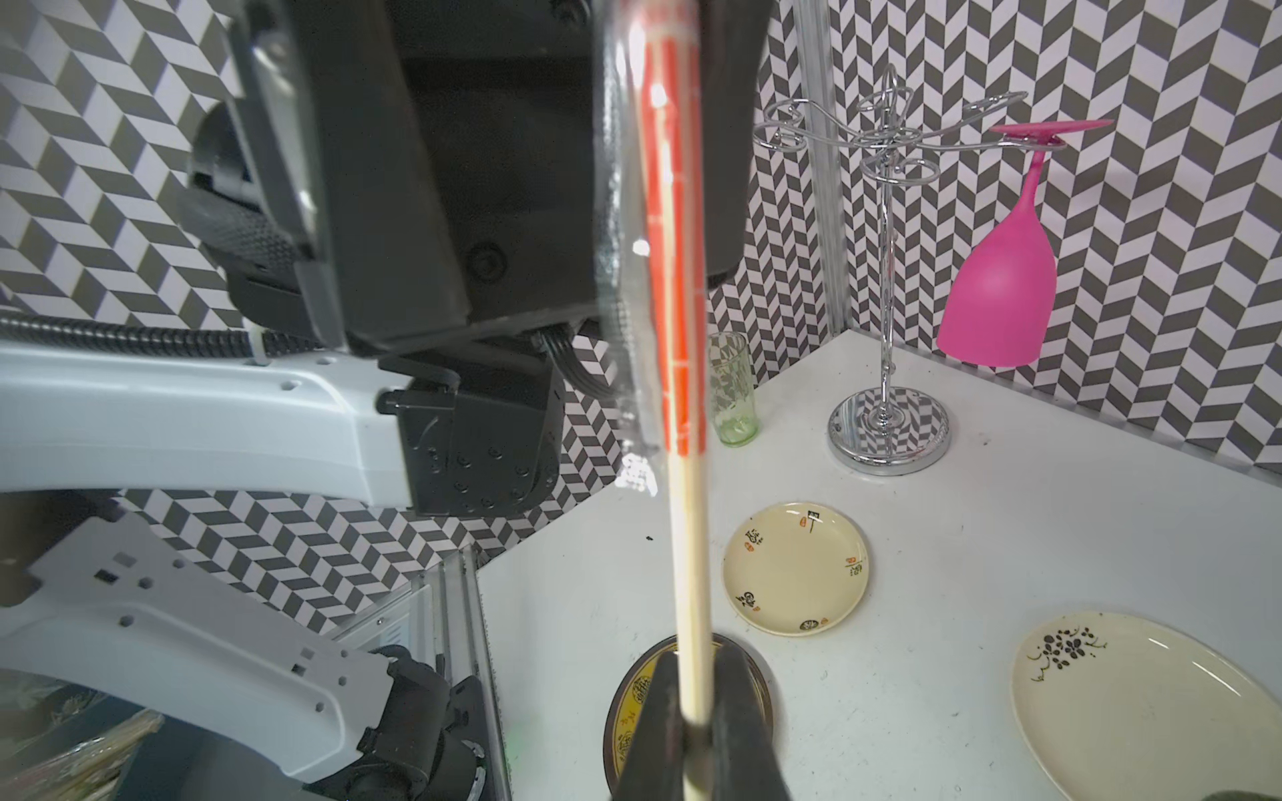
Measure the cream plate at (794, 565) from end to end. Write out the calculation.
Actual size ≈ 14.8 cm
Endpoints: (722, 569), (867, 569)
Size in the image = 867 - 722 = 145 px
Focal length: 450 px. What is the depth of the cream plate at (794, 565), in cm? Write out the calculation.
Distance from the camera = focal length · actual size / size in the image = 450 · 14.8 / 145 = 45.9 cm
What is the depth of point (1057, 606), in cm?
39.0
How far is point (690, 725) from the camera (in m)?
0.073
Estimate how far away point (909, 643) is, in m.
0.399
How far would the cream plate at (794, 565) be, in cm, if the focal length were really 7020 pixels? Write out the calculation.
Distance from the camera = focal length · actual size / size in the image = 7020 · 14.8 / 145 = 716.5 cm
